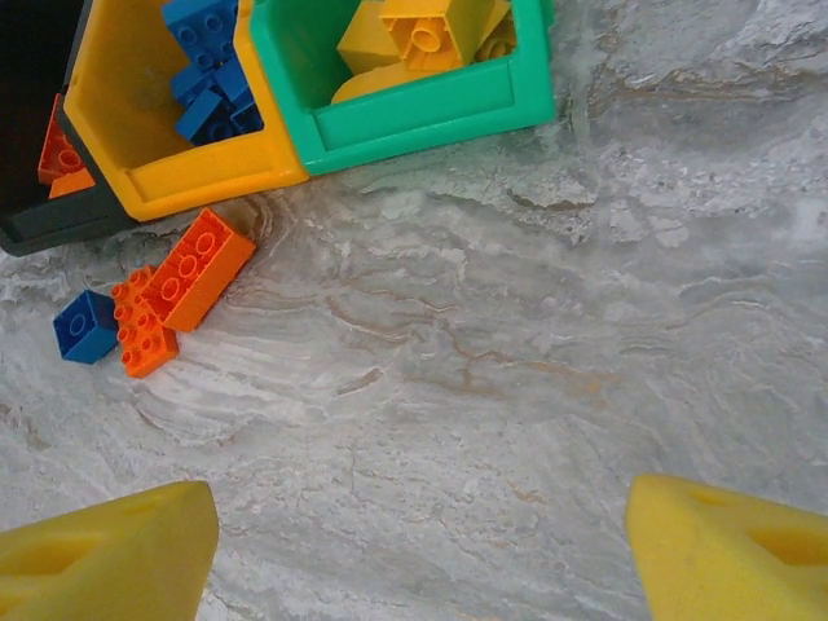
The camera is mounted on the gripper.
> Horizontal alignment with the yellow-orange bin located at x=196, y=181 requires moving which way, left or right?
left
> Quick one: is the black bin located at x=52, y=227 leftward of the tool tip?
yes
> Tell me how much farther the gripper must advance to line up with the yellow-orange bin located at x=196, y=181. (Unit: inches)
8.1
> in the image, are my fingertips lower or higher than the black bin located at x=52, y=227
lower
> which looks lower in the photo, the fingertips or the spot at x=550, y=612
the spot at x=550, y=612
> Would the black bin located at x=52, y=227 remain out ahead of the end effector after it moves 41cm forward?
no
